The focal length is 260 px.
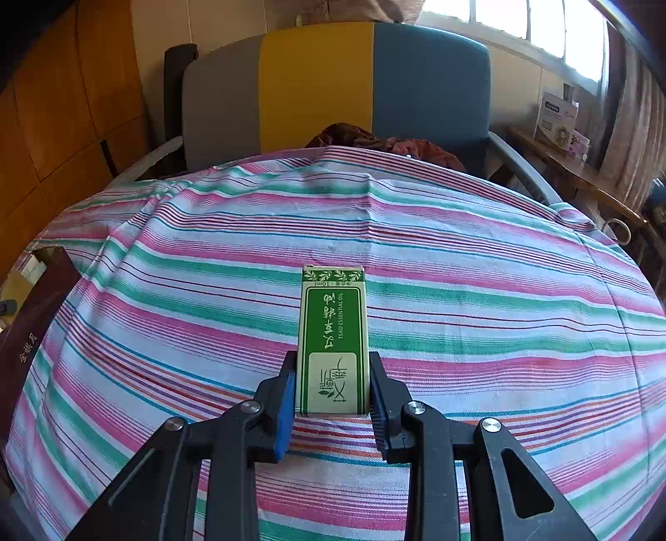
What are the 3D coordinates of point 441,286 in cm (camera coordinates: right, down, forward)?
(8.8, -0.4, 19.2)

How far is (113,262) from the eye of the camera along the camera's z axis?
0.225 metres

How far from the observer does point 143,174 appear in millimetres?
670

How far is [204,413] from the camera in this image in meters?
0.131

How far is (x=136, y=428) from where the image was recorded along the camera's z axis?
0.116 m

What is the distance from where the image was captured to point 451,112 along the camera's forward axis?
564 mm

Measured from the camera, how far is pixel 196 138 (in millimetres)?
770

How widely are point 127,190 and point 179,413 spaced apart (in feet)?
1.672

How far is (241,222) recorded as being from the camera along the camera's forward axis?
0.255 meters

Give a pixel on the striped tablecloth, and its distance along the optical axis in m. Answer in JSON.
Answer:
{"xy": [458, 266], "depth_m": 0.205}

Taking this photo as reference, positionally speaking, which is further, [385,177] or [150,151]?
[150,151]

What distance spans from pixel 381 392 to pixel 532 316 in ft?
0.561

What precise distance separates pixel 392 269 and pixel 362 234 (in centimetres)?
5.1

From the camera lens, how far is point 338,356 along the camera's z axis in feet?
0.345

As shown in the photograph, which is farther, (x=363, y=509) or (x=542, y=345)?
(x=542, y=345)

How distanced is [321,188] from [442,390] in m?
0.246

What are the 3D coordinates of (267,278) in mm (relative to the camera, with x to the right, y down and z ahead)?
(-52, -10, 203)

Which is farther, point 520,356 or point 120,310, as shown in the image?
point 120,310

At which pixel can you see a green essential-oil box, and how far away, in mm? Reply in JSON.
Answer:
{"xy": [333, 341], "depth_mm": 109}
